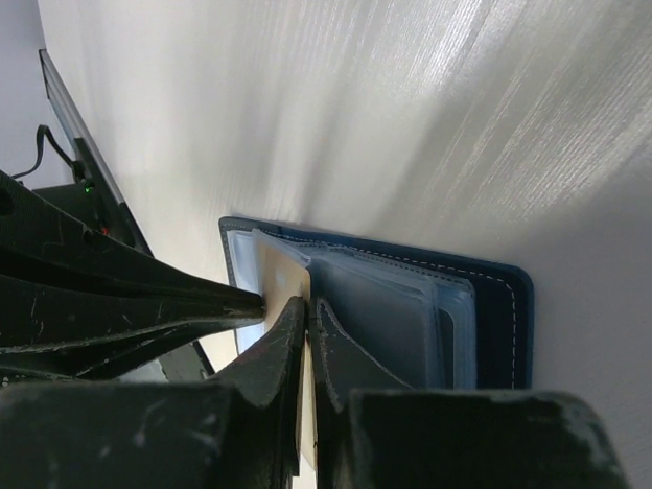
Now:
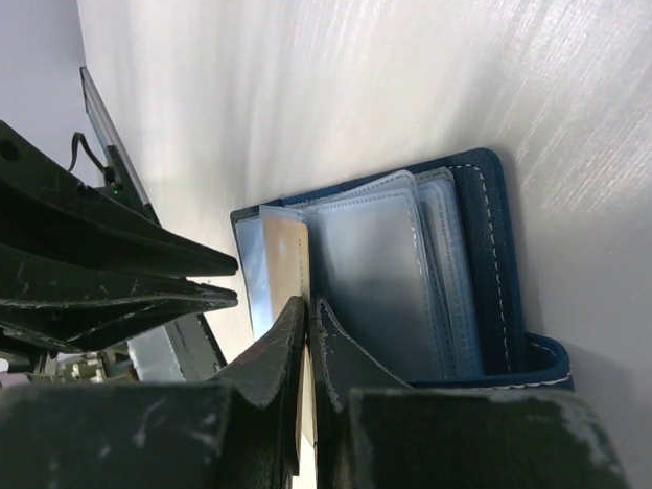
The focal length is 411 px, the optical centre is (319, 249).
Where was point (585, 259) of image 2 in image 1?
[592, 344]
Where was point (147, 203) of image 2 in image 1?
[122, 202]
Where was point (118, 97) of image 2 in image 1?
[86, 89]
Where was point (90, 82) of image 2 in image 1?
[51, 67]
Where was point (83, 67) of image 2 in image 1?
[42, 50]
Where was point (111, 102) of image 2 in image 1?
[77, 93]
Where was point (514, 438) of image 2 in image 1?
on the gripper
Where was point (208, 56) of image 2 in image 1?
[192, 71]
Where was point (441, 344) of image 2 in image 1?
hidden
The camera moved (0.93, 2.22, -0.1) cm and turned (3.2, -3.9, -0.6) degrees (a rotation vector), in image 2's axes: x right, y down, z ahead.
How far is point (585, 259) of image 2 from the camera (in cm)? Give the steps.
Match in image 1: (592, 344)
Lens distortion: small
Corrected for the turn = (592, 344) rotated by (-3.2, 3.9, 0.6) degrees = (638, 377)
Disparity in y = 377 - 259 = 118 px
Pixels from centre = 377 - 249 = 128 px
Depth = (focal length * move down - pixels from centre * move ahead) / disparity = (411 * 2.22 - 128 * (-0.1)) / 118 = (912.42 - (-12.8)) / 118 = 925.22 / 118 = 7.8 cm
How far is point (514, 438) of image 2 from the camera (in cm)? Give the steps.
Match in image 1: it moves with the camera, so can't triangulate
Depth ~ 3.1 cm
